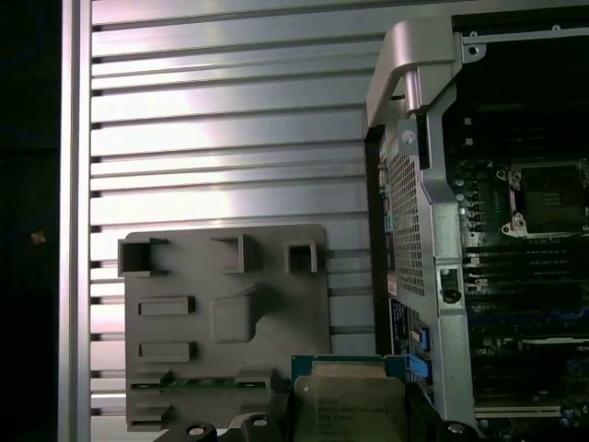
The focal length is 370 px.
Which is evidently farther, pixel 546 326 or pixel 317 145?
pixel 317 145

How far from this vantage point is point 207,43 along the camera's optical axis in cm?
41.1

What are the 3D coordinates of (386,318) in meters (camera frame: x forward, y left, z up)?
(0.355, -0.092, -0.089)

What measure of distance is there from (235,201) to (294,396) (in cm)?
27.9

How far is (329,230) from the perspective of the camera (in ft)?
1.264

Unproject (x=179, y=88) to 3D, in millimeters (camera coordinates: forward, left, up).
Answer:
(410, 129, 156)

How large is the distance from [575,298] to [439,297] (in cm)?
22.6

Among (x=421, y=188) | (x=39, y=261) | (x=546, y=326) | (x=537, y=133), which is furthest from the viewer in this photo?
(x=39, y=261)

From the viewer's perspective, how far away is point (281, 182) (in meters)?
0.393

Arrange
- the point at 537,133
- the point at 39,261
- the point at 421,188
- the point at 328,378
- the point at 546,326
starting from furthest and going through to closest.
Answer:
the point at 39,261 → the point at 537,133 → the point at 546,326 → the point at 421,188 → the point at 328,378

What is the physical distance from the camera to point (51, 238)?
1.234m

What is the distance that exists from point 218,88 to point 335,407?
363mm

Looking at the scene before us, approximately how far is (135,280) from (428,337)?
0.300 metres

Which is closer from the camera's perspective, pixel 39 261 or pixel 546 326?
pixel 546 326

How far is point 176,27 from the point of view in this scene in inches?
16.33

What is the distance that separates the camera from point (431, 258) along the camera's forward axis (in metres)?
0.217

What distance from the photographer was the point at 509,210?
0.353m

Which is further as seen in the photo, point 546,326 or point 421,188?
point 546,326

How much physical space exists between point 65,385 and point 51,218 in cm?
105.0

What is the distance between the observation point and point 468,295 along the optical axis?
34.7 centimetres

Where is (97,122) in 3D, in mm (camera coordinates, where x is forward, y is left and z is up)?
(416, 226, 120)

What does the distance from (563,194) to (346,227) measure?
21.2 centimetres

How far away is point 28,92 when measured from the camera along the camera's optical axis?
1.289 metres
